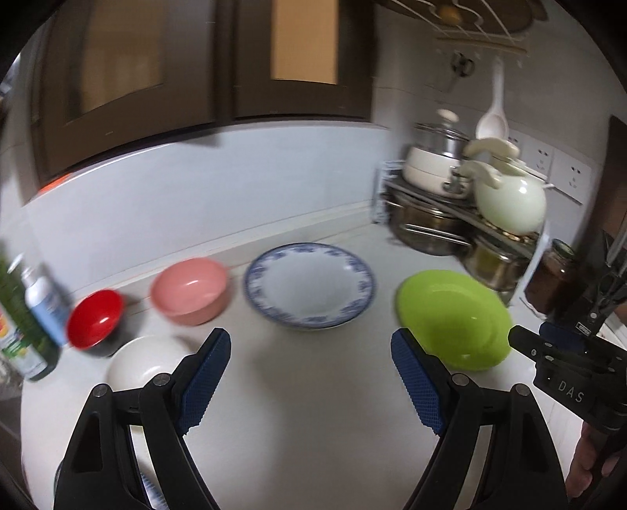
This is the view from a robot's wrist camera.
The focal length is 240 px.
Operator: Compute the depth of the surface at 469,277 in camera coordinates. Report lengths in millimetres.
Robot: The depth is 394 mm.
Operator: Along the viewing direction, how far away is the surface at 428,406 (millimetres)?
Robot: Close to 67 mm.
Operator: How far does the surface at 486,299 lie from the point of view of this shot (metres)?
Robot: It's about 0.354 m away.
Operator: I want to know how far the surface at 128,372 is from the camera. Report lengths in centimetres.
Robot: The surface at 128,372 sits about 21.4 cm away.
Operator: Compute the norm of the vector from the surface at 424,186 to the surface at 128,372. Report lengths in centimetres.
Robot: About 59.2 cm apart.
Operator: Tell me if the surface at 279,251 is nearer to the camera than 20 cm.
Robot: Nope
